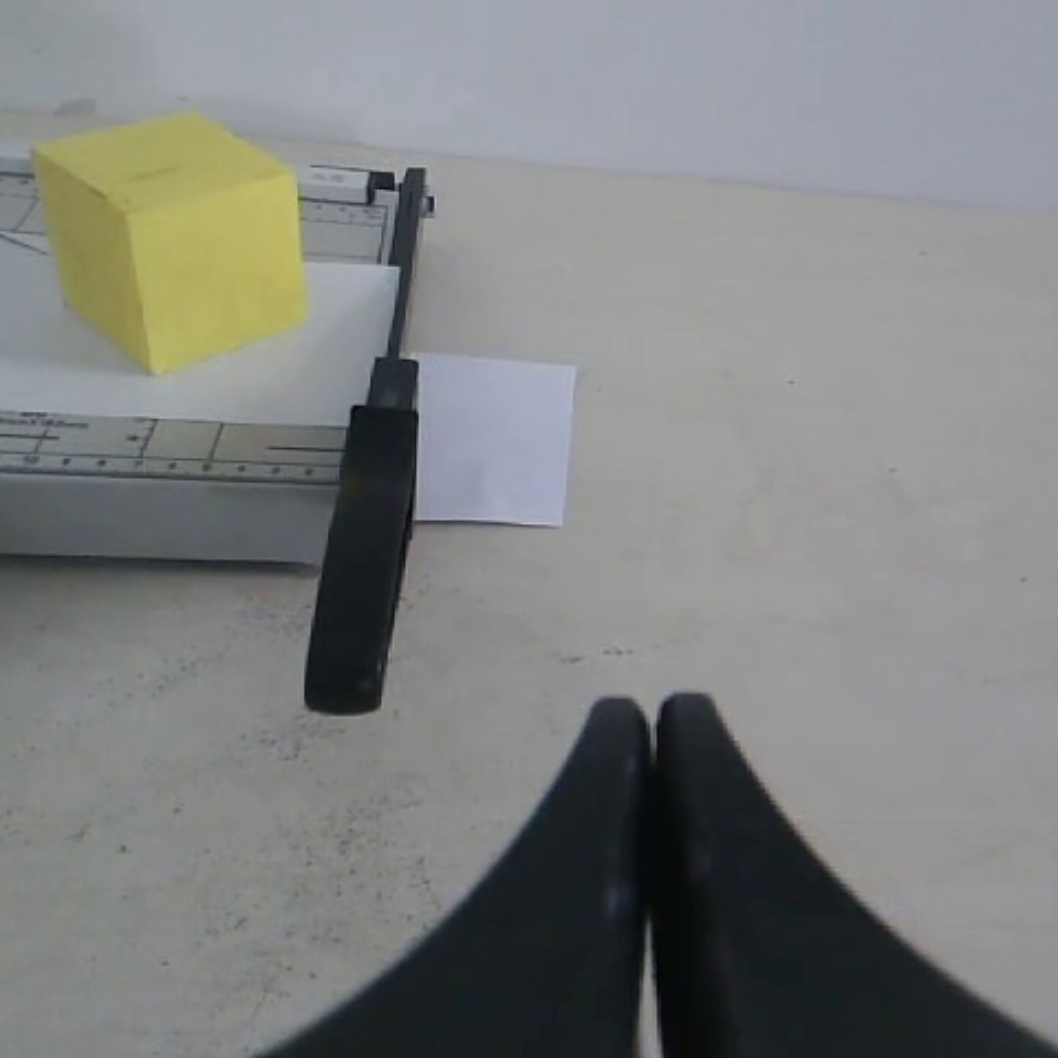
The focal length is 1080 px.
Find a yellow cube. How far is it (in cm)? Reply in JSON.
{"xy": [170, 219], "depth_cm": 34.5}
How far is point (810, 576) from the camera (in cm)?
39.0
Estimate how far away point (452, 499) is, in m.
0.393
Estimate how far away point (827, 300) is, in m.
0.562
